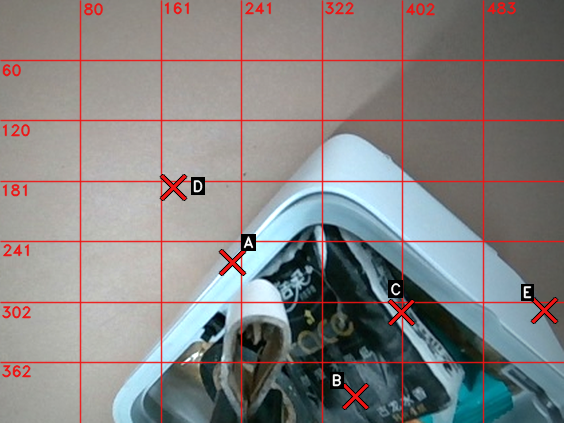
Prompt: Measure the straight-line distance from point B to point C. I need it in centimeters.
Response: Approximately 4.0 cm.

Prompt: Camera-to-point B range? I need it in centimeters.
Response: Approximately 19.6 cm.

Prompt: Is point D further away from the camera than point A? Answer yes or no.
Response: Yes.

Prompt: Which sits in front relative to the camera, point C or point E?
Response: Point C.

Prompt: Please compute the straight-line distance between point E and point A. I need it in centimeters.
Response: Approximately 20.5 cm.

